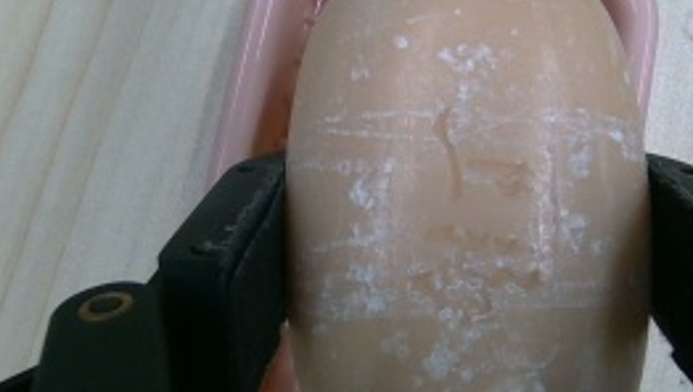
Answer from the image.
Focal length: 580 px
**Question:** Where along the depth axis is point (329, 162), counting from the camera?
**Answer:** 0.078 meters

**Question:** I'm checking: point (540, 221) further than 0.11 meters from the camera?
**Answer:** No

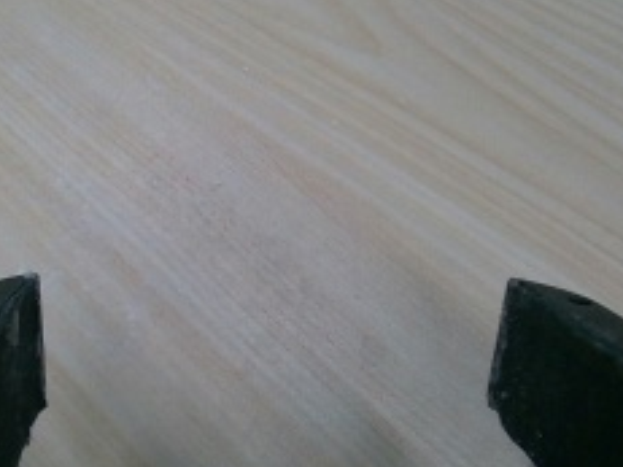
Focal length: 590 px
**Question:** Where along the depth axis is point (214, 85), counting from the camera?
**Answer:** 0.171 meters

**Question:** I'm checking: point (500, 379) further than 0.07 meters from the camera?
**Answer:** Yes

